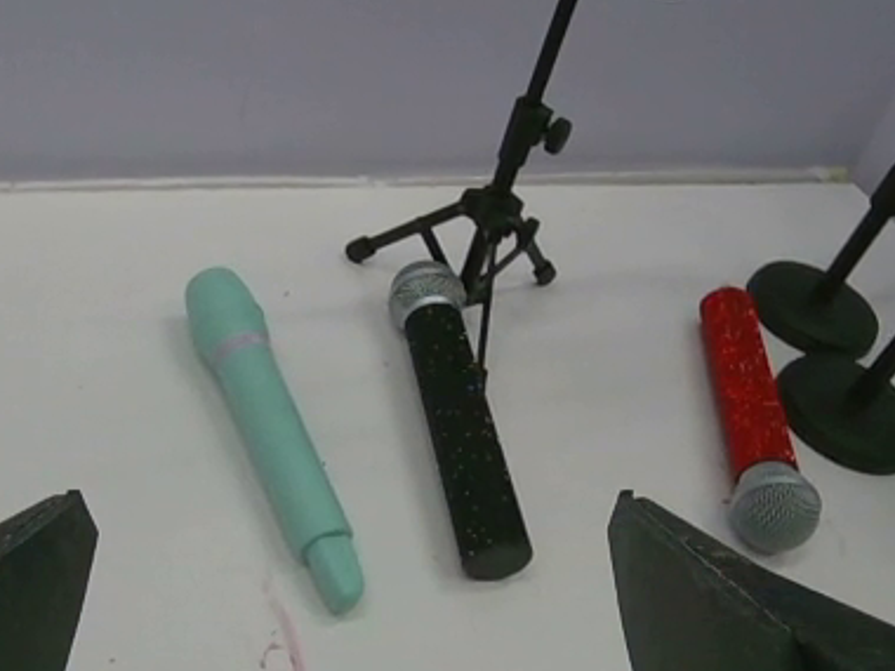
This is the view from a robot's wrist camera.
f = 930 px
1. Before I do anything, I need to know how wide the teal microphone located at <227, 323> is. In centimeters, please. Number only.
3.2
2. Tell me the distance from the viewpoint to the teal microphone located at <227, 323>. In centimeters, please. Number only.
54.8
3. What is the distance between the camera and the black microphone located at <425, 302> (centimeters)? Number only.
60.0
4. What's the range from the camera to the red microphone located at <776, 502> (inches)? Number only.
21.3
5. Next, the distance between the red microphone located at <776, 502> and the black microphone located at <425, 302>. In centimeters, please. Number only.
24.6
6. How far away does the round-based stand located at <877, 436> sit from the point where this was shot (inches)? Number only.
25.5
